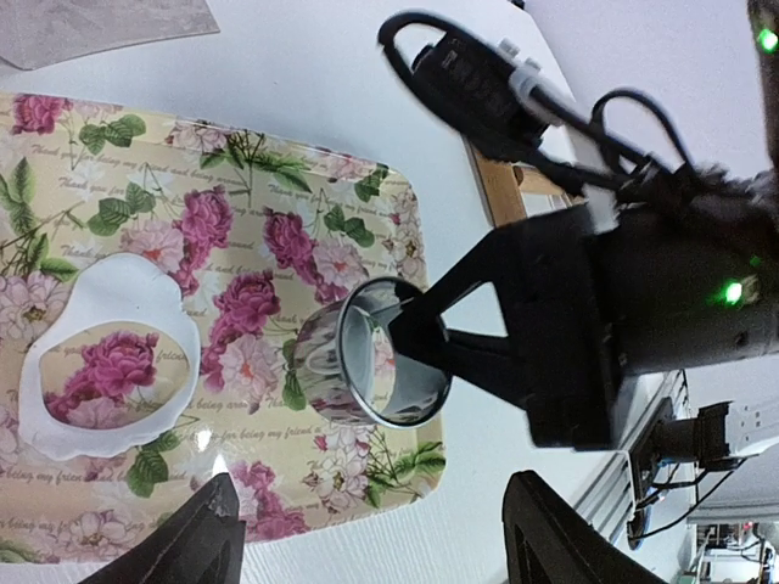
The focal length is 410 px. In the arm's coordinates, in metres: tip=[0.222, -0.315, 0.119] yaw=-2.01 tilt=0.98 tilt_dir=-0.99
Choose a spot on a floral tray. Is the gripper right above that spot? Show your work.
Floral tray: pixel (304, 207)
Spot straight below the gripper: (233, 456)
Error right in the image ≈ 0.029 m
Error up in the image ≈ 0.141 m
Image right, in the arm's axes = (cos(yaw), sin(yaw)) = (cos(-2.01), sin(-2.01)) = (-0.425, -0.905)
Image up, in the arm's axes = (-sin(yaw), cos(yaw)) = (0.905, -0.425)
Move = error right × image right + error up × image up = 0.029 × (-0.425, -0.905) + 0.141 × (0.905, -0.425) = (0.115, -0.086) m
New position = tip + move = (0.222, -0.315) + (0.115, -0.086) = (0.337, -0.401) m
Distance to move = √(0.115² + (-0.086)²) = 0.144 m
Lined up (within 0.02 m)? 0.144 ≥ 0.02, so no
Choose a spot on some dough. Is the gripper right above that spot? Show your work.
Dough: pixel (122, 274)
Spot straight below the gripper: (233, 456)
Error right in the image ≈ -0.064 m
Error up in the image ≈ 0.076 m
Image right, in the arm's axes = (cos(yaw), sin(yaw)) = (cos(-2.01), sin(-2.01)) = (-0.425, -0.905)
Image up, in the arm's axes = (-sin(yaw), cos(yaw)) = (0.905, -0.425)
Move = error right × image right + error up × image up = -0.064 × (-0.425, -0.905) + 0.076 × (0.905, -0.425) = (0.096, 0.026) m
New position = tip + move = (0.222, -0.315) + (0.096, 0.026) = (0.318, -0.289) m
Distance to move = √(0.096² + 0.026²) = 0.099 m
Lined up (within 0.02 m)? 0.099 ≥ 0.02, so no
